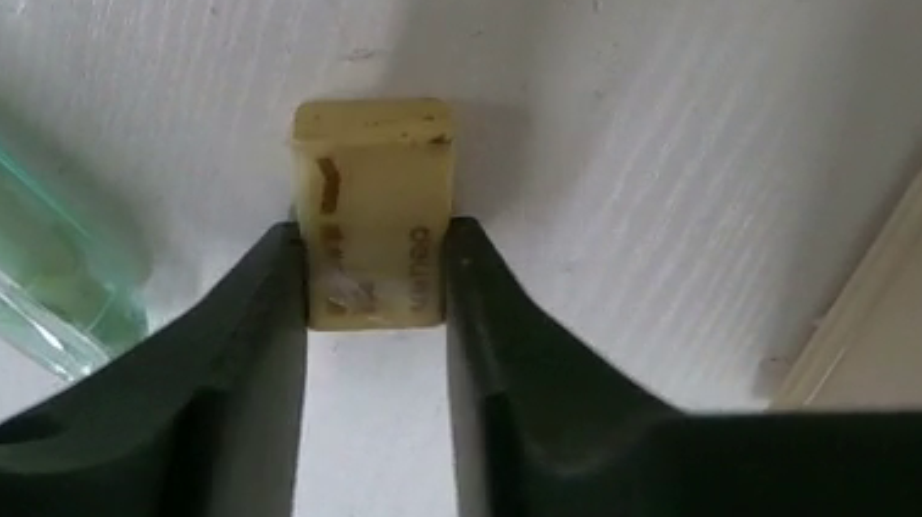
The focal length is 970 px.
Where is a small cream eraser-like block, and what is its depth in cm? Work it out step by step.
Location: (371, 159)
Opposite edges: (298, 215), (450, 215)
Apparent size = 450 - 298 = 152 px
True size ~ 2.2 cm
Depth = focal length * true size / apparent size = 970 * 2.2 / 152 = 14.0 cm
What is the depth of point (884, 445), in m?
0.03
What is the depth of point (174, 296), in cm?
15.4
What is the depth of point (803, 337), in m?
0.17
